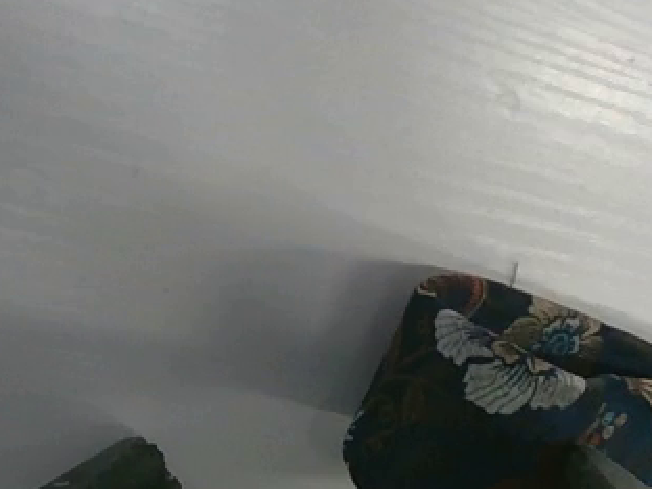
From the camera, how far is pixel 97,222 (cm)?
Answer:
13.8
Say the depth of pixel 241,30. Answer in cm.
Answer:
13.9
How far does the camera sit from pixel 444,320 (cm)?
Answer:
14.7
How far is pixel 197,235 from me, looking through this camera (cm)?
Answer:
14.4
